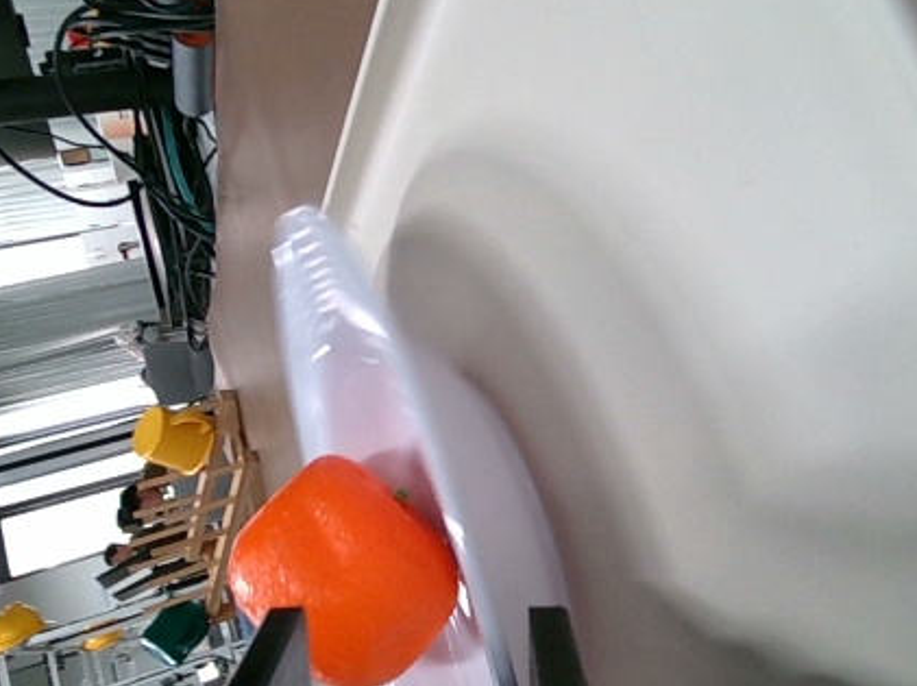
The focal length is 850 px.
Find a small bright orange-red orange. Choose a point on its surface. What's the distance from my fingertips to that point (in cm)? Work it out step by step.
Where the fingertips would meet: pixel (415, 647), depth ≈ 16.4 cm
Small bright orange-red orange: pixel (338, 549), depth ≈ 19.8 cm
Forward = object depth − fingertip depth = 19.8 − 16.4 = 3.4 cm
Right of the fingertips ≈ -2.0 cm
Down from the fingertips ≈ -1.1 cm
Distance = √(forward² + right² + down²) = √(3.4² + (-2.0)² + (-1.1)²) = 4.1 cm
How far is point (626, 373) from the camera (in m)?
0.166
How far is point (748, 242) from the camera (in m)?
0.125
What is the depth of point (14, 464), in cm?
120.3
